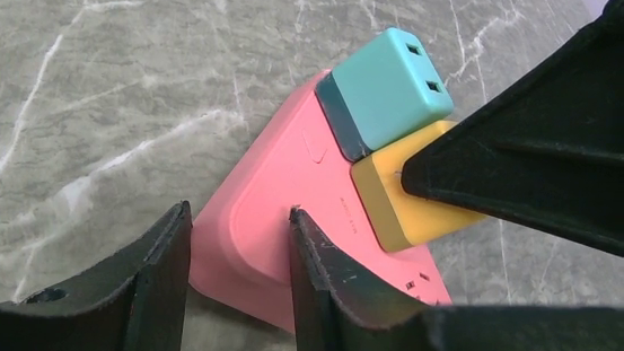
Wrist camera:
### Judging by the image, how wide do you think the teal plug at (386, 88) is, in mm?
48 mm

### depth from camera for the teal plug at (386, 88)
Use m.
0.178 m

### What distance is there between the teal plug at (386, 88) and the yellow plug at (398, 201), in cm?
4.6 cm

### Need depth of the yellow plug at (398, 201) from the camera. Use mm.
177 mm

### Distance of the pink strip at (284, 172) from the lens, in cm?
16.4 cm

